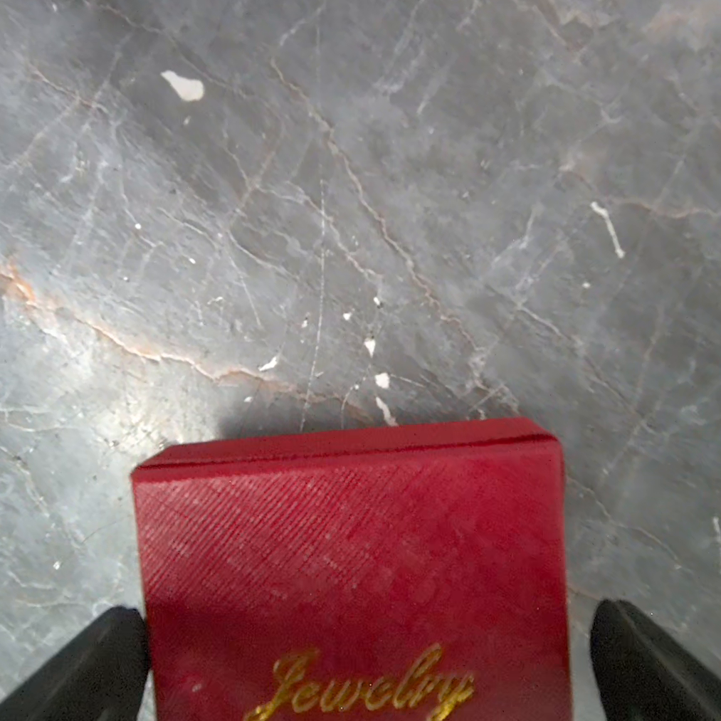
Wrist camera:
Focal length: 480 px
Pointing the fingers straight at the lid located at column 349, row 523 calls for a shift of 0.2 inches to the left and 0.8 inches up.
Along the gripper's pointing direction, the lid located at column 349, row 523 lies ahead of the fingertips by 0.2 inches.
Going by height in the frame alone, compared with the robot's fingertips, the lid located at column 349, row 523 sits higher.
